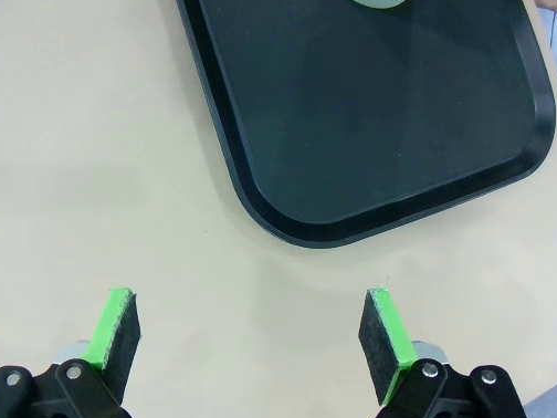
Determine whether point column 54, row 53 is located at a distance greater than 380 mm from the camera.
no

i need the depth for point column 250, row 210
about 25 cm

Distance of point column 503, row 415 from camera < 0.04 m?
no

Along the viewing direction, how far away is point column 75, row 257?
about 26 cm

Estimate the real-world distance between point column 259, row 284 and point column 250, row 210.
about 6 cm

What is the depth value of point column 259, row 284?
about 27 cm

